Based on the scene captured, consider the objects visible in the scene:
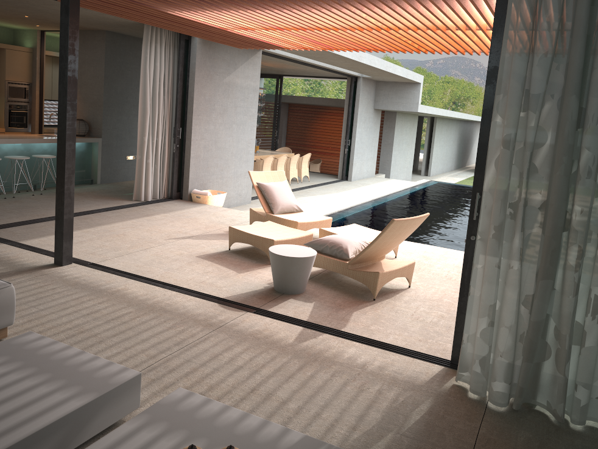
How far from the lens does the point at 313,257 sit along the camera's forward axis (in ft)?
17.1

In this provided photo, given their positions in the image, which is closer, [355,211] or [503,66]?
[503,66]

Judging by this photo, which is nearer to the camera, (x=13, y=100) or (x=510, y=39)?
(x=510, y=39)

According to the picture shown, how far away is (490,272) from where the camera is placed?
3.40 metres

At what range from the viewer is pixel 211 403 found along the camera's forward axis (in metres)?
2.76

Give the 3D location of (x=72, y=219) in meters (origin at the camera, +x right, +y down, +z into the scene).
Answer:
(-2.28, -0.05, 5.42)

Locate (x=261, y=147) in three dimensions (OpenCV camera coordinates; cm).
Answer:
(-134, -277, 1914)

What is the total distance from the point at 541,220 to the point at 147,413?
2.50 m

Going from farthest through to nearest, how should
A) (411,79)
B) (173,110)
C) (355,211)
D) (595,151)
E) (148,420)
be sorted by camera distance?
(411,79)
(355,211)
(173,110)
(595,151)
(148,420)

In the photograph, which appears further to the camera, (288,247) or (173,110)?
(173,110)

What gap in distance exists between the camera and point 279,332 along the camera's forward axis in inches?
169

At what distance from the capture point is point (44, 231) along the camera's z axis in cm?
673

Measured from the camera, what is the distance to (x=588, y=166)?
3.04 meters

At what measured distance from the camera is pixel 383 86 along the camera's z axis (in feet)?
57.4

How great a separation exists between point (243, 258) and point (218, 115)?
14.8ft

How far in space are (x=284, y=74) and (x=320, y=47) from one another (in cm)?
1026

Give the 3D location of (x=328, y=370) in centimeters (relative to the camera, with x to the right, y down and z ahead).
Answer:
(20, 99, 375)

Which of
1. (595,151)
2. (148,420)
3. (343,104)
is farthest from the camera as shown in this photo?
(343,104)

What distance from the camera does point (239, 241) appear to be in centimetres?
647

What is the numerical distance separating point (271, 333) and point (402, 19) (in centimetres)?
359

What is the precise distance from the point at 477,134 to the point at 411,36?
34184mm

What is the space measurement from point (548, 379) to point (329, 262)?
8.32ft

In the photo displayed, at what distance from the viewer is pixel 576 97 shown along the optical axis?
3028 mm
